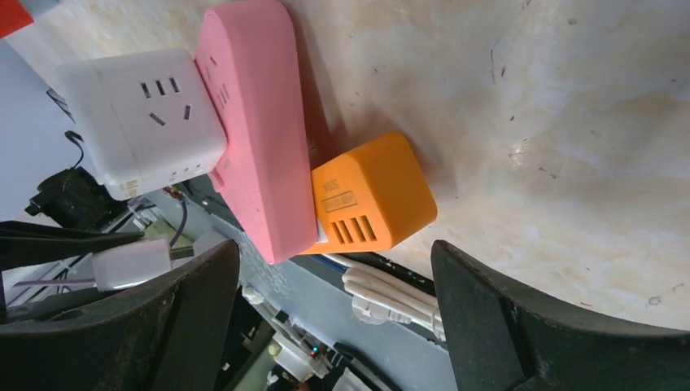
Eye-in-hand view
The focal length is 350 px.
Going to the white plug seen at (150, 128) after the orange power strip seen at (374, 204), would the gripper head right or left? Left.
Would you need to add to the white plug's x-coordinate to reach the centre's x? Yes.
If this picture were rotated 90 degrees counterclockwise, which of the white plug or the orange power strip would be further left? The white plug.
